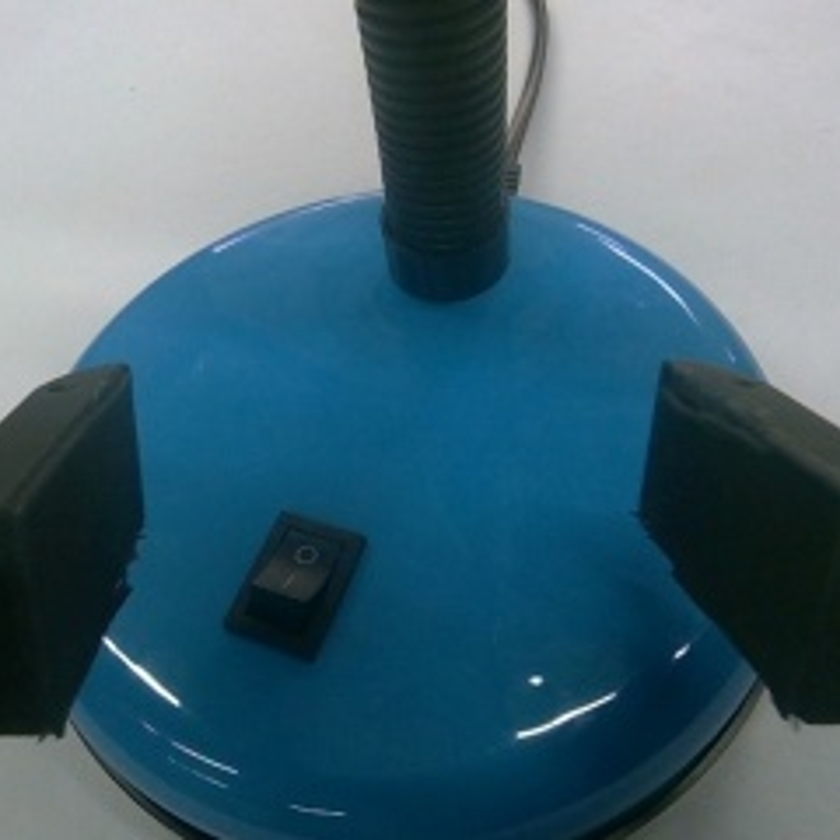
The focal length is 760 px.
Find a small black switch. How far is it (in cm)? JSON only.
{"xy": [299, 572], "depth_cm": 11.6}
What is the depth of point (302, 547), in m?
0.119
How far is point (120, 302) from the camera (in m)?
0.199
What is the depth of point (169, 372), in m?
0.147
